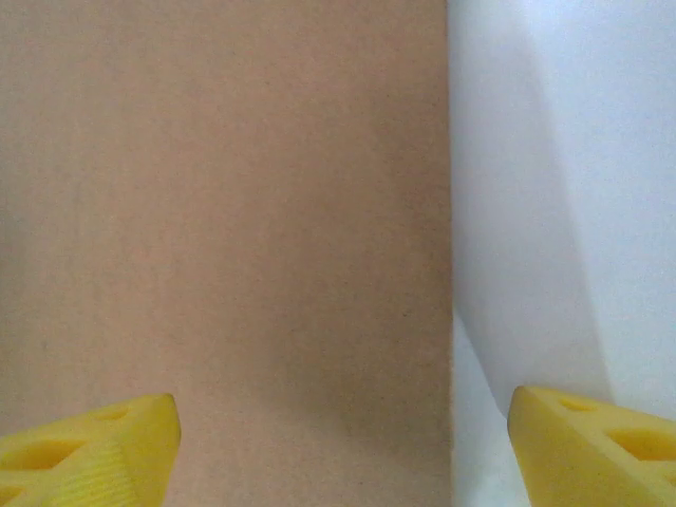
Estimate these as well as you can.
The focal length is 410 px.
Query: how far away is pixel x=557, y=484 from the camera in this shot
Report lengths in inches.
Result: 3.0 inches.
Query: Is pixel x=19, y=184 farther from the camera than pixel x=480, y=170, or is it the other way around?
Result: Pixel x=19, y=184.
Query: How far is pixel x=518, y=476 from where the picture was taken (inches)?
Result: 4.0 inches.
